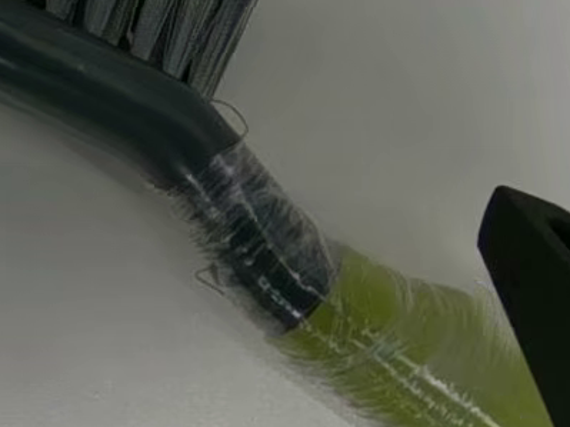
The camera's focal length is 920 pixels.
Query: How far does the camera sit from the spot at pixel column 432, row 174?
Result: roughly 196 mm
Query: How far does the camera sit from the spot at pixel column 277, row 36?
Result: roughly 188 mm
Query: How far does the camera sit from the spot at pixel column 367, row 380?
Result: roughly 163 mm
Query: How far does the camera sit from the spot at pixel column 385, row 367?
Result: roughly 163 mm
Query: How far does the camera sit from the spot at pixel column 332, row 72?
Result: roughly 191 mm
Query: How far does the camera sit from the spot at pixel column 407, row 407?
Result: roughly 165 mm
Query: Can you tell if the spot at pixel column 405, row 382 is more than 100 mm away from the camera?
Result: yes
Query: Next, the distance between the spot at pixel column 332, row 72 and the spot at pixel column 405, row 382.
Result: roughly 64 mm
